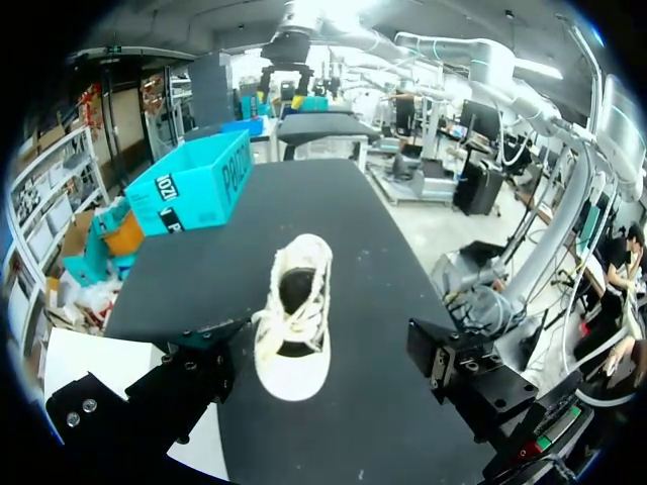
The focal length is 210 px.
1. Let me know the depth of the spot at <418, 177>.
1.960 meters.
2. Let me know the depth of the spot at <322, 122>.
1.630 meters.
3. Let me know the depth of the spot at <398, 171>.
2.354 meters.
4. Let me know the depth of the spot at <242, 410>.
0.198 meters.
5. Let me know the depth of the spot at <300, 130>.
1.326 meters.
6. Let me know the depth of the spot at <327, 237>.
0.457 meters.
